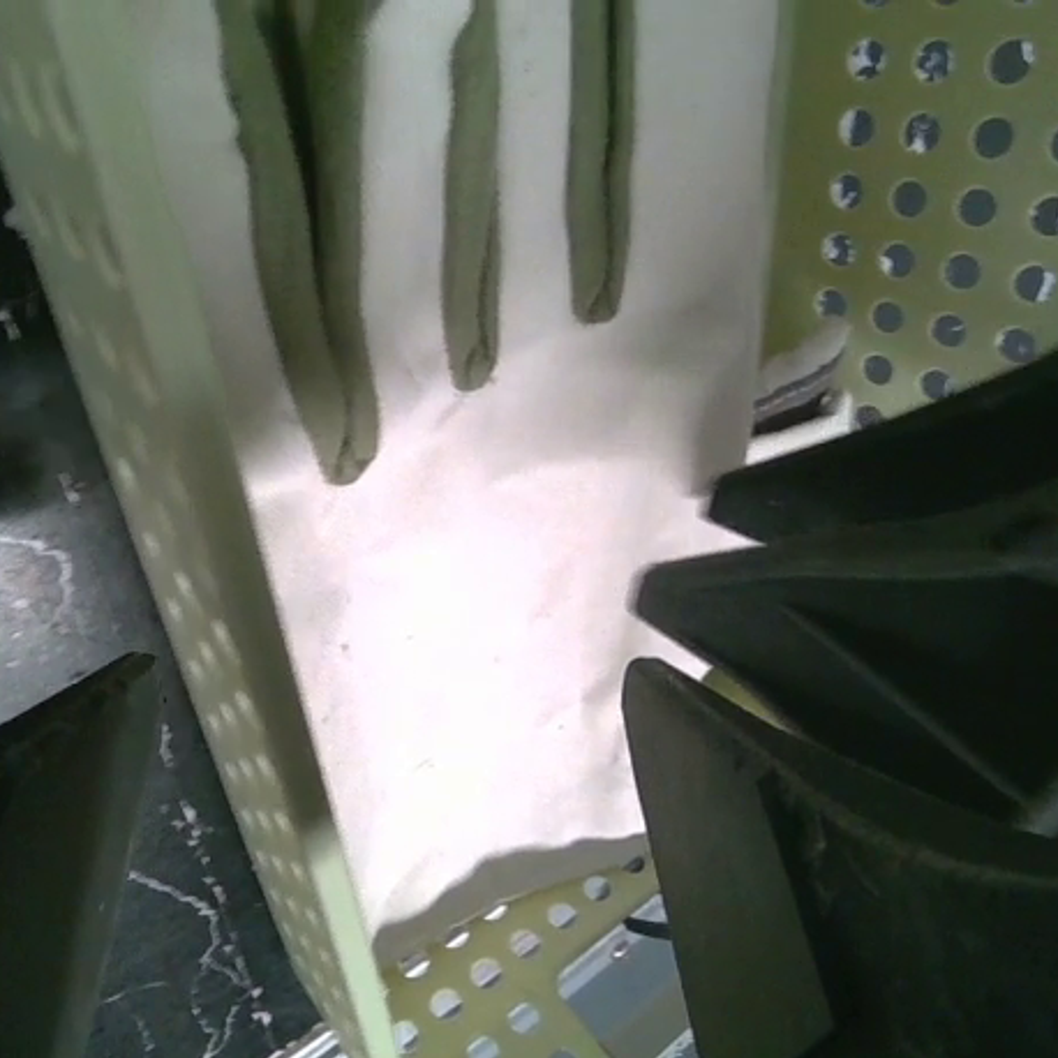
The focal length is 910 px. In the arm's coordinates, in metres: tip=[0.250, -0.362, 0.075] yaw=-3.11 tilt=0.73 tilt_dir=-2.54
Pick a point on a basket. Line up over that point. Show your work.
Basket: pixel (904, 82)
Spot straight below the gripper: (289, 594)
Offset right in the image ≈ 0.161 m
Offset up in the image ≈ 0.086 m
Image right, in the arm's axes = (cos(yaw), sin(yaw)) = (cos(-3.11), sin(-3.11)) = (-1.000, -0.032)
Image up, in the arm's axes = (-sin(yaw), cos(yaw)) = (0.032, -1.000)
Move = offset right × image right + offset up × image up = 0.161 × (-1.000, -0.032) + 0.086 × (0.032, -1.000) = (-0.158, -0.091) m
Target = tip + move = (0.250, -0.362) + (-0.158, -0.091) = (0.092, -0.453) m
Distance to move = √((-0.158)² + (-0.091)²) = 0.182 m
Lined up before the move (within 0.02 m)? 0.182 ≥ 0.02, so no
